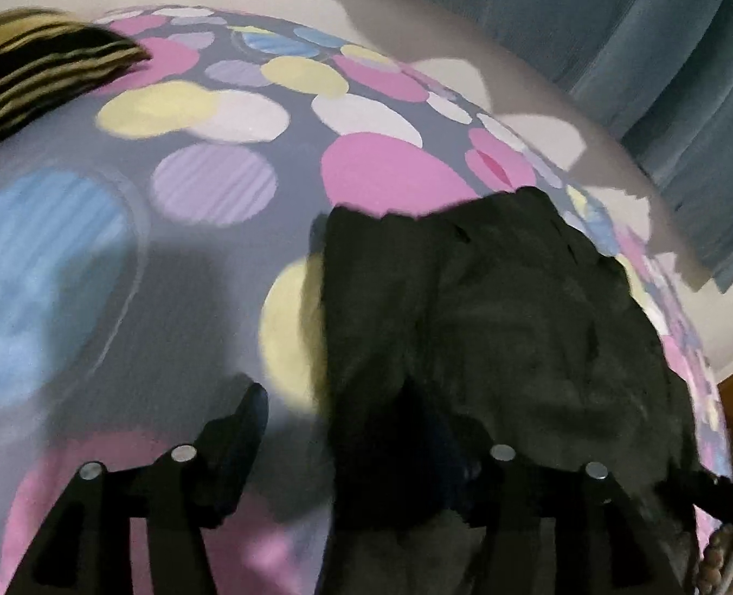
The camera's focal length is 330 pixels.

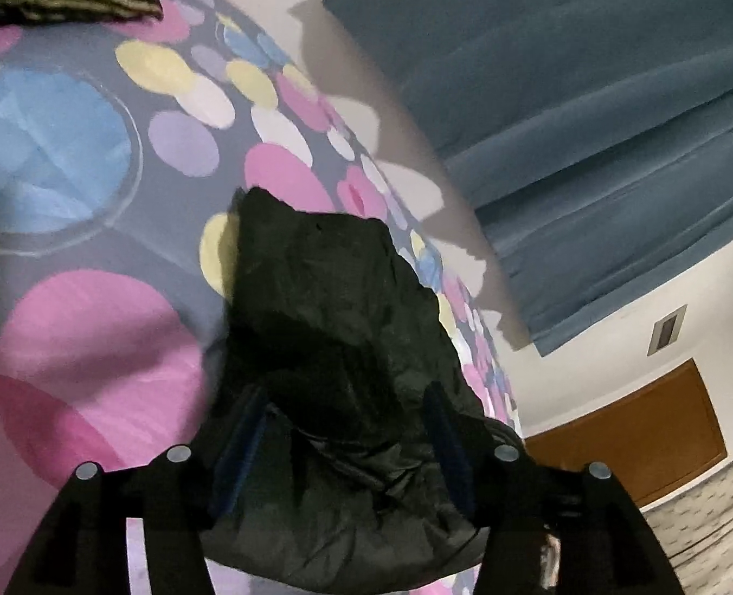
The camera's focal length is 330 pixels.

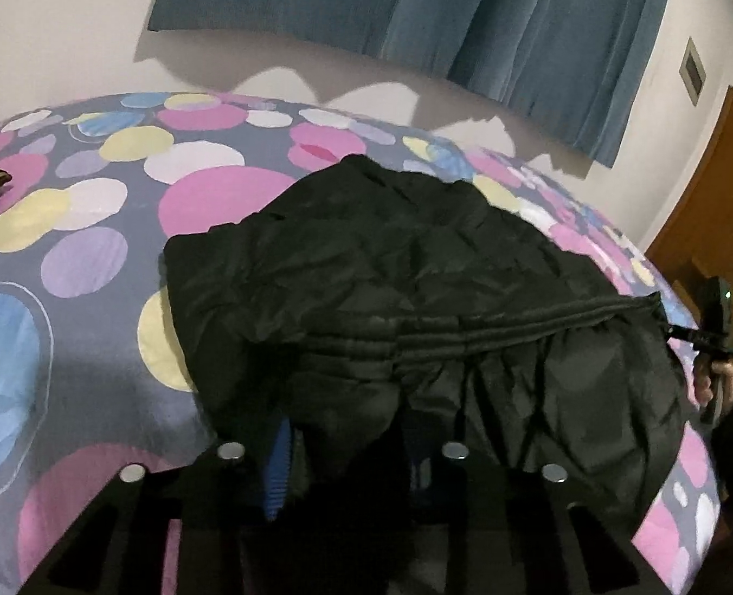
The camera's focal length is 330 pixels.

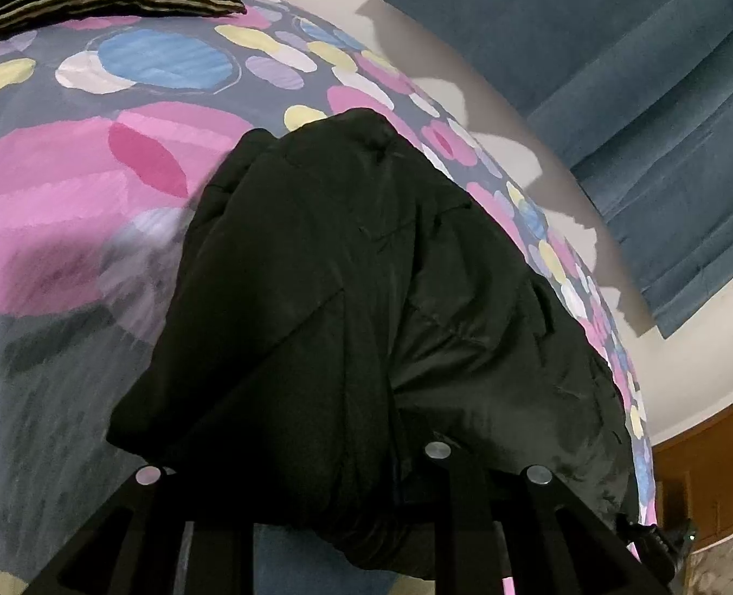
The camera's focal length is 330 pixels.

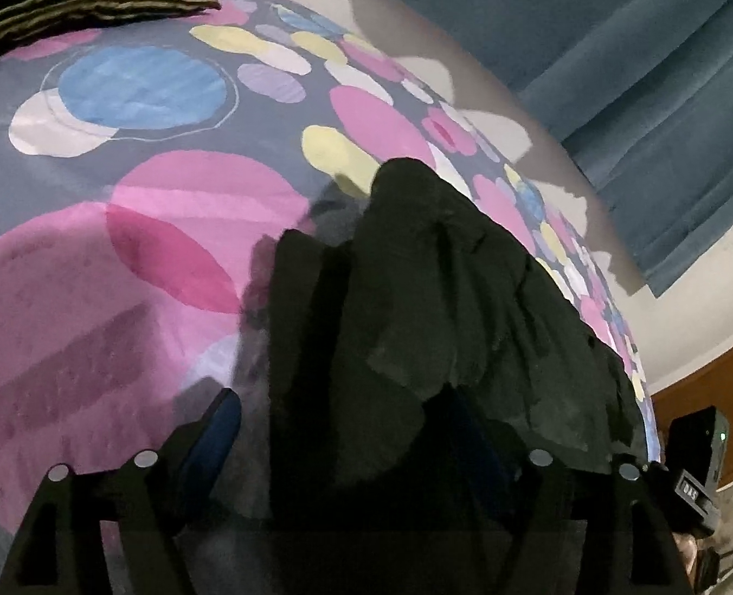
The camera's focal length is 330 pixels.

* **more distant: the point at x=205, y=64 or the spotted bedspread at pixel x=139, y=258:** the point at x=205, y=64
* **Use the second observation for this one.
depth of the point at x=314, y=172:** 436mm
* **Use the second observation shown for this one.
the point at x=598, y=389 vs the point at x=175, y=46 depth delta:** 1675mm
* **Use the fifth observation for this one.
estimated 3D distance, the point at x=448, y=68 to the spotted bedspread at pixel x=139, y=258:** 850mm
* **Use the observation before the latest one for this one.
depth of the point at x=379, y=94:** 474mm
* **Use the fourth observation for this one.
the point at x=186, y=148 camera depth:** 173mm
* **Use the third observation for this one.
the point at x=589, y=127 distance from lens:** 803mm
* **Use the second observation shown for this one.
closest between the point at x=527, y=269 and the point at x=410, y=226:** the point at x=410, y=226
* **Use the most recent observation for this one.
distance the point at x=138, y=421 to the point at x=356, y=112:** 368mm
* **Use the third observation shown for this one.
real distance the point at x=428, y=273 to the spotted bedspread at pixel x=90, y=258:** 249mm
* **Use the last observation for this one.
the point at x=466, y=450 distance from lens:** 89mm
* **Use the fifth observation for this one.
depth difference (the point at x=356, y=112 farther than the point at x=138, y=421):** 255mm
